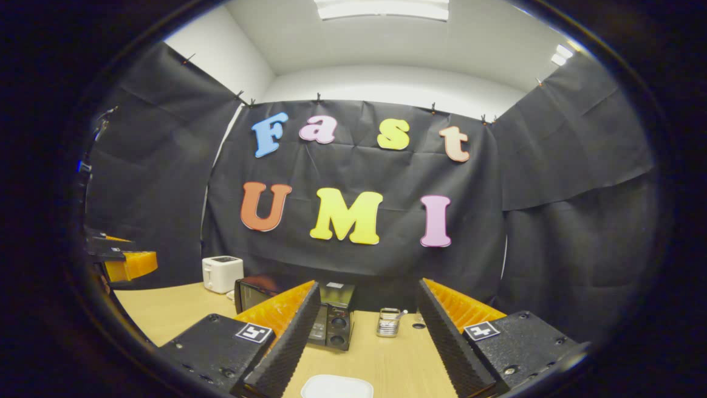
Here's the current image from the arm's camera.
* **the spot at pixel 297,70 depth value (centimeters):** 181.5
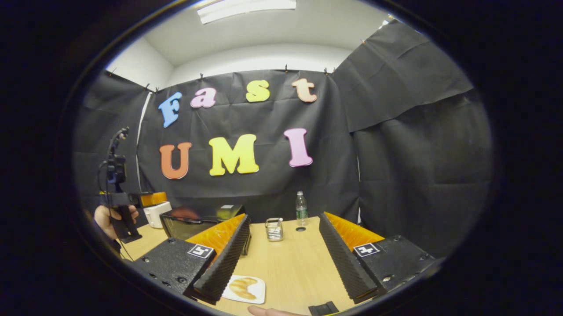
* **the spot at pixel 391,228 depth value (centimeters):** 56.1
